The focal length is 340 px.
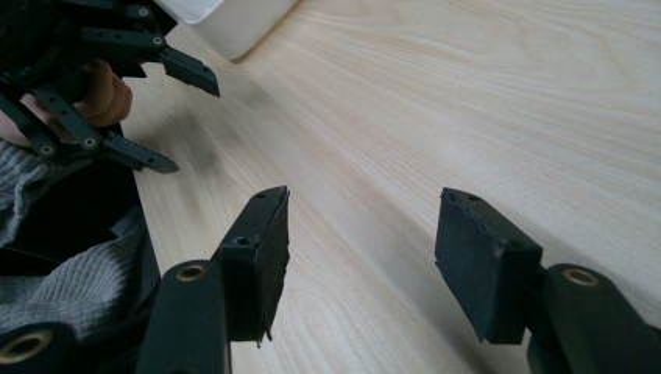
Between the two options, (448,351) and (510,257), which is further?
(448,351)

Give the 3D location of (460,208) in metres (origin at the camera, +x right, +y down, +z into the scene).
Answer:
(0.034, 0.005, 0.086)

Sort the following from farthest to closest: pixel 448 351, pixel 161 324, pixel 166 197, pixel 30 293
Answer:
pixel 30 293, pixel 166 197, pixel 448 351, pixel 161 324

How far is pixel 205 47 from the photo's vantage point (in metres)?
0.388

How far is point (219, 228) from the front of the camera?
21.9 cm

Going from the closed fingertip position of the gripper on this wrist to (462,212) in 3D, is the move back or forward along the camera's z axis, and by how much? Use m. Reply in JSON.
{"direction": "back", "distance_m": 0.027}

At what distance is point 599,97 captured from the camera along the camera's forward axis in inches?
5.51

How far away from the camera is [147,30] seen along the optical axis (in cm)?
22.9

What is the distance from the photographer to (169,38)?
1.511 feet

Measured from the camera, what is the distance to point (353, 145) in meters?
0.196

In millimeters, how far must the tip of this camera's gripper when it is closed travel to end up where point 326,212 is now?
70

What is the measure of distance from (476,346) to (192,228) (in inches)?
7.44

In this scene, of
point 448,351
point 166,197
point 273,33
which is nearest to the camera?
point 448,351

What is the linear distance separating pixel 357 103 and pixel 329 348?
140 mm

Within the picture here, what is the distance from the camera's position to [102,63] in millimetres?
245

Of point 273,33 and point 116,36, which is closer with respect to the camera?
point 116,36

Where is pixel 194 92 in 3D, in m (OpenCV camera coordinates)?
(-0.138, -0.098, 0.345)

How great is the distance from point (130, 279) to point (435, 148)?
0.305 m

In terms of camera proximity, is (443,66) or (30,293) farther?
(30,293)

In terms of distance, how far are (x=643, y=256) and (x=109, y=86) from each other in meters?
0.320

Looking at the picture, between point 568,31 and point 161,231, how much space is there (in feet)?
0.913

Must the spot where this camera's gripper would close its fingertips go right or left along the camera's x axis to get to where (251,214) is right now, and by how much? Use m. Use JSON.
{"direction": "left", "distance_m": 0.028}

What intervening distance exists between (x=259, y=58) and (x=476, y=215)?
11.07 inches

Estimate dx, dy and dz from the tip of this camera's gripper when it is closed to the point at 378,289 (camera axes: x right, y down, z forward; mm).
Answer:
(12, 35, 33)

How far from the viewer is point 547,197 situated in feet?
0.429

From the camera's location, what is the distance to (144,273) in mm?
330

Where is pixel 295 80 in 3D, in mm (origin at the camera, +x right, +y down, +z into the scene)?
(-26, -83, 262)
